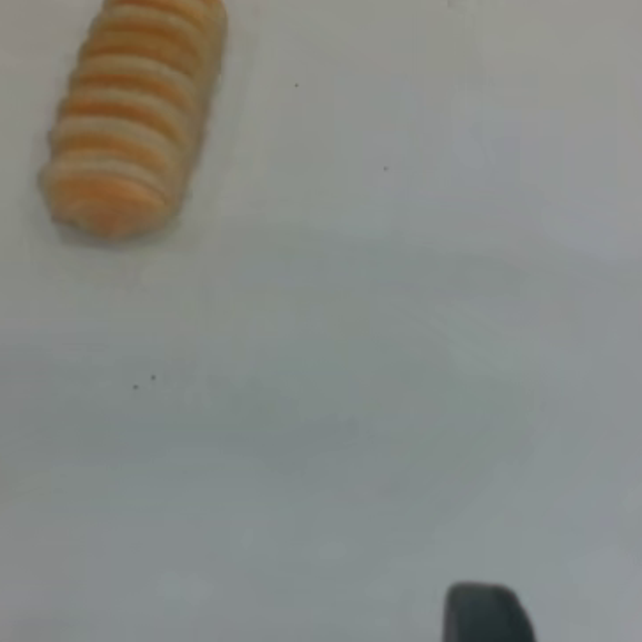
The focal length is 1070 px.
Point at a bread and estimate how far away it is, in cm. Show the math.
Location: (126, 137)
Edges: (69, 80), (204, 122)
Span in pixels = √((204 − 69)² + (122 − 80)²) = 141 px
Actual span ≈ 6.3 cm
Distance = focal length × actual span / span in pixels = 1070 × 6.3 / 141 = 47.8 cm
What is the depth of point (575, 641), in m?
0.425
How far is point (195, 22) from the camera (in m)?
0.501
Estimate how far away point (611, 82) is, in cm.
54.9
